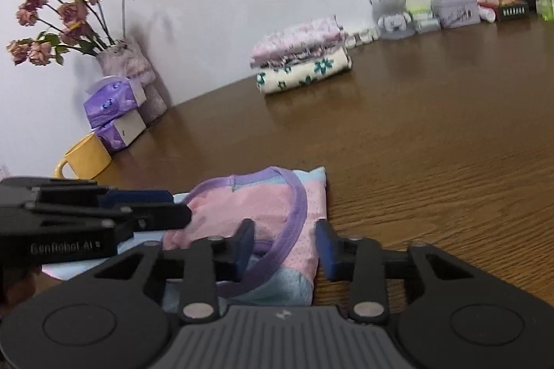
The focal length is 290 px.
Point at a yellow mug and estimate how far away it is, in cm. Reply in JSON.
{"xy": [88, 157], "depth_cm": 52.8}
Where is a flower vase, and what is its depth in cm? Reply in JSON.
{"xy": [123, 59], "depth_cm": 63.9}
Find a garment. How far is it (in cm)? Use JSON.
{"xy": [284, 78], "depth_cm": 48.6}
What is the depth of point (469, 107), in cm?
26.0
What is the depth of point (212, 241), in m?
0.095
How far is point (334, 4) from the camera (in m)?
0.621
